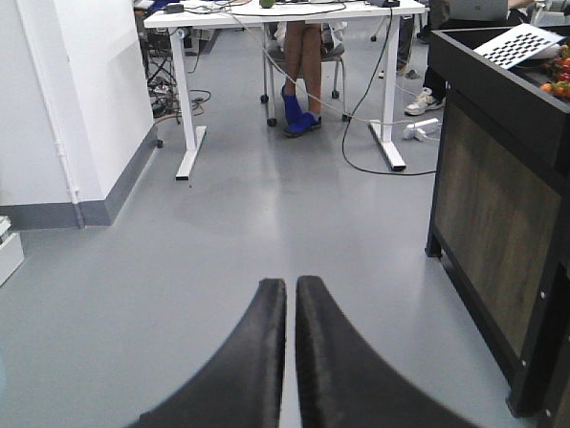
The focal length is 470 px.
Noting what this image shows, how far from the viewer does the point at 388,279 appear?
1.648m

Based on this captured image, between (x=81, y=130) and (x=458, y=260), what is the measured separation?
57.31 inches

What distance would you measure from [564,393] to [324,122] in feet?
7.672

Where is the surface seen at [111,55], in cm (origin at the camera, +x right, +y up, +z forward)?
(-79.3, 72.7, 215.4)

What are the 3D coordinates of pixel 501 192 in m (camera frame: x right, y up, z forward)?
(0.533, 0.052, 1.172)

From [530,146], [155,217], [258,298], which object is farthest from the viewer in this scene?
[155,217]

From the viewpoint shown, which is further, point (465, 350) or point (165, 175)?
point (165, 175)

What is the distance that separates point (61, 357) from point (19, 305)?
33.4 centimetres

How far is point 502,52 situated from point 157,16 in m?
1.555

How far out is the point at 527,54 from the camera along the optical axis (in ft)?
3.873

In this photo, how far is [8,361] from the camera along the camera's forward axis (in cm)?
140.2

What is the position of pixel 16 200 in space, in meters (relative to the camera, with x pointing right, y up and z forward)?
(-1.111, 0.057, 1.983)

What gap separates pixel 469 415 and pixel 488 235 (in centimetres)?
45.0

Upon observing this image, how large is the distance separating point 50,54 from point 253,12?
2.890 feet

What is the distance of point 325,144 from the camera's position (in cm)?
273.5

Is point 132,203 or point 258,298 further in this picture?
point 132,203

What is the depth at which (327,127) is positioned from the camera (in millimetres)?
2959

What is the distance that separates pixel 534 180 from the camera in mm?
1017

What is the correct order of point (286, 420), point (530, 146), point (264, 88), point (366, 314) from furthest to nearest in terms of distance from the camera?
1. point (264, 88)
2. point (366, 314)
3. point (286, 420)
4. point (530, 146)

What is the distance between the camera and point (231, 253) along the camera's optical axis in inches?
71.82

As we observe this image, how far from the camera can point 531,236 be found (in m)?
1.053

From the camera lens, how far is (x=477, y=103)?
113.2 cm

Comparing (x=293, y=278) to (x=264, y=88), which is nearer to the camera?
(x=293, y=278)
